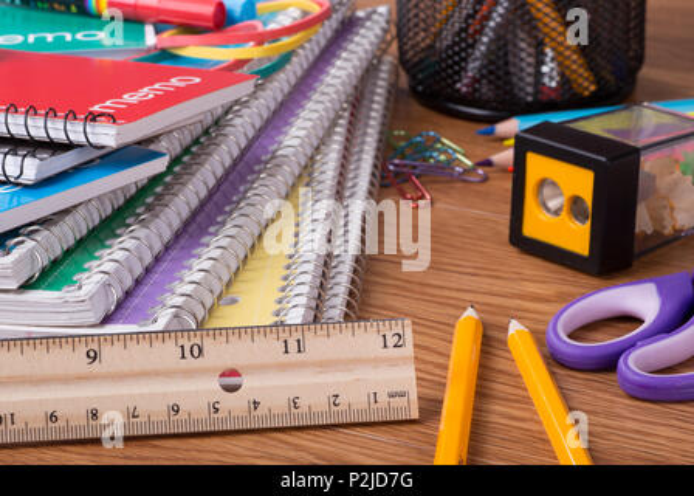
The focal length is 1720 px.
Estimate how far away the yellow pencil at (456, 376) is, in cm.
42.0
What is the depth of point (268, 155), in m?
0.497
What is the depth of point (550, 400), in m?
0.419
